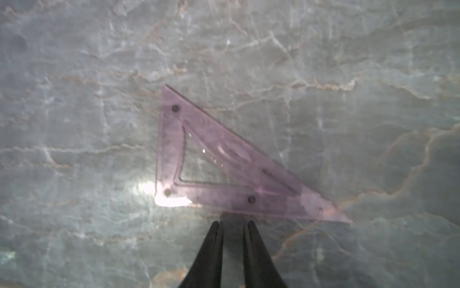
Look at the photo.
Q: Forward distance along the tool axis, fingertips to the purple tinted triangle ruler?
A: 1.1 cm
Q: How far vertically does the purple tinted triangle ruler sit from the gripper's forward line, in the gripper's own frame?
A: 1.8 cm up
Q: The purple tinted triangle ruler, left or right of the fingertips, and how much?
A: 2.5 cm right
